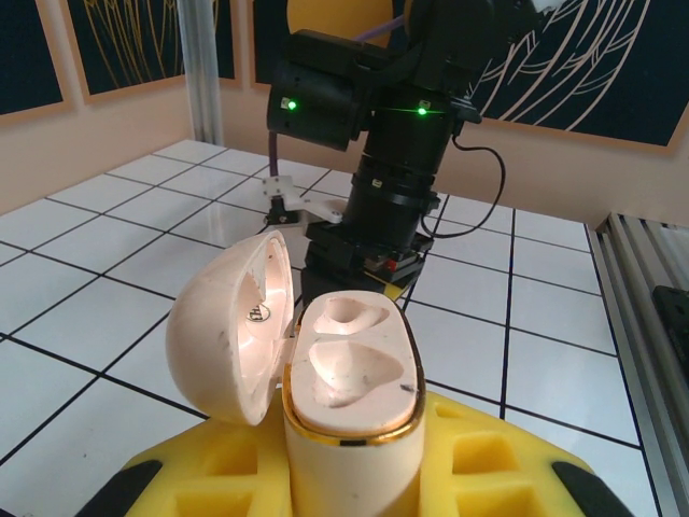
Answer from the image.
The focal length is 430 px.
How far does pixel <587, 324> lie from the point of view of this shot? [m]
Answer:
0.425m
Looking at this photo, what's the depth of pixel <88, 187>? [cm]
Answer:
59.8cm
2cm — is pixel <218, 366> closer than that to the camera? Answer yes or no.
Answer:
No
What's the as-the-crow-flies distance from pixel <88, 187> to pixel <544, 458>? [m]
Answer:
0.674m
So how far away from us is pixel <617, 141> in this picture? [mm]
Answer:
614mm
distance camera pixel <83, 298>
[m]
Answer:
0.402m
